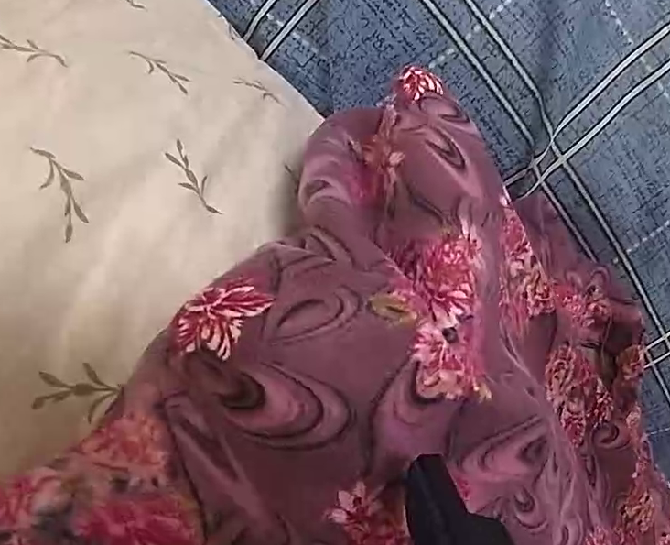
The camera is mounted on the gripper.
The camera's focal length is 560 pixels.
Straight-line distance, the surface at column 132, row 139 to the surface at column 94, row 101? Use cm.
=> 1.8 centimetres
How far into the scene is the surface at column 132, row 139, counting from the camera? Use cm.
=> 16.0 centimetres
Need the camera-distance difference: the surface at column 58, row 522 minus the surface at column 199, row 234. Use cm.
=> -9.5 centimetres
